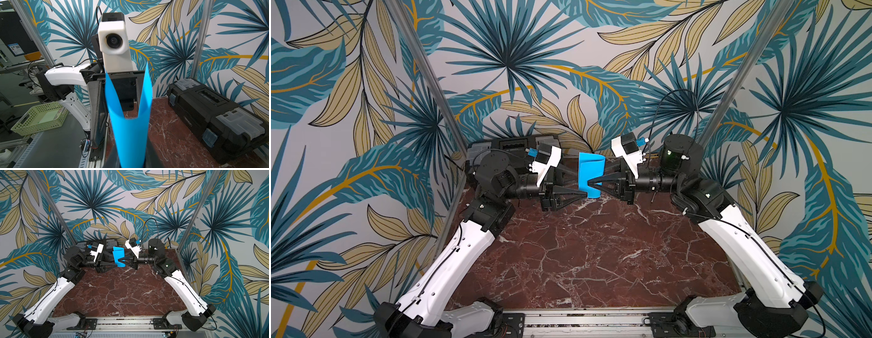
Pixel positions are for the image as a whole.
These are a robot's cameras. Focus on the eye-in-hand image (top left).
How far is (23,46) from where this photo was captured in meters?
0.642

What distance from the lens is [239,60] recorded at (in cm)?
46.5

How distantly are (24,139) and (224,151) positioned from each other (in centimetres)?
110.8

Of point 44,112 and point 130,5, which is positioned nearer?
point 130,5

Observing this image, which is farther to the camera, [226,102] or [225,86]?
[225,86]

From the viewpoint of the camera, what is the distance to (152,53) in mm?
669

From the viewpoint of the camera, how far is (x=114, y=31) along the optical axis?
114mm

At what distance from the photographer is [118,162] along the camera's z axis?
6.1cm

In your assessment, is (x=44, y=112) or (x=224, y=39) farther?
(x=44, y=112)

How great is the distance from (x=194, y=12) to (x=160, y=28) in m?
0.220

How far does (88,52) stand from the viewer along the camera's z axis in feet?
2.038

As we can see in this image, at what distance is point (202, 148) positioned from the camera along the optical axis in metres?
0.475

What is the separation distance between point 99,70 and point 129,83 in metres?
0.133

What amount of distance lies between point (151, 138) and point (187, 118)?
0.768ft

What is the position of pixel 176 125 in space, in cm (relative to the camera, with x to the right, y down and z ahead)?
(27.8, 24.8, 59.1)

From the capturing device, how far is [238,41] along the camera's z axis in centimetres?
45.7

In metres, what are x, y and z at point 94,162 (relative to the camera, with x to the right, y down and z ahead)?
(-0.193, 0.384, 0.485)
